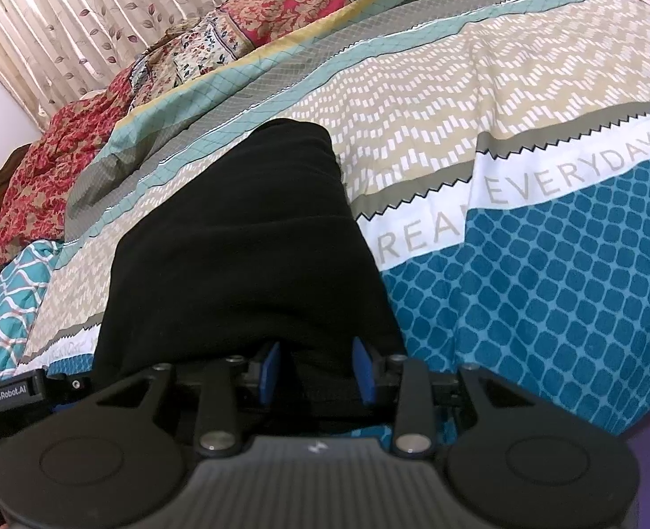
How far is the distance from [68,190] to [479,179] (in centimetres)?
105.0

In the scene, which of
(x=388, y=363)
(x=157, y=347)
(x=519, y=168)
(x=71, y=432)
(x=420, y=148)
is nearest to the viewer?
(x=71, y=432)

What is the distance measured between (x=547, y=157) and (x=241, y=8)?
0.698 m

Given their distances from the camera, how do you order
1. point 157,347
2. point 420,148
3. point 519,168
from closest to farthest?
1. point 157,347
2. point 519,168
3. point 420,148

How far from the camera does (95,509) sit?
31 millimetres

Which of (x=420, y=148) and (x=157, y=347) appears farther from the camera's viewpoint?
(x=420, y=148)

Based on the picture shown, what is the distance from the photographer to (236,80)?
55.1cm

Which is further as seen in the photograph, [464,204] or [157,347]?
[464,204]

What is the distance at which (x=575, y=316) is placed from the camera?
0.366 feet

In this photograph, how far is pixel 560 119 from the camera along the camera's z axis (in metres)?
0.168

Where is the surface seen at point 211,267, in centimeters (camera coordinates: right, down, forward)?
(-5.3, 0.1, 15.0)

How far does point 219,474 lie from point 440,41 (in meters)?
0.456

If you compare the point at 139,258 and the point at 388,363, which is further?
the point at 139,258

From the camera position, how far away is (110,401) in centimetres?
6.6

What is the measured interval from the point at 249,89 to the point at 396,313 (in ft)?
1.802

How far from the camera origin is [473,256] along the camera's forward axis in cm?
14.9

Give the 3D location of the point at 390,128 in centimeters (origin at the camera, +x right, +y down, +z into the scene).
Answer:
(5.5, -11.3, 25.6)

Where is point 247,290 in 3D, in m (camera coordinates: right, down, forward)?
(-0.033, 0.011, 0.138)

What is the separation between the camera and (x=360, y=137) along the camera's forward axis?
27.2cm

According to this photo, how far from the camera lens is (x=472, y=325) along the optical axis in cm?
13.2

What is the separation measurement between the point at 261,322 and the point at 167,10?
4.549ft

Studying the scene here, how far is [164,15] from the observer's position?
0.904m
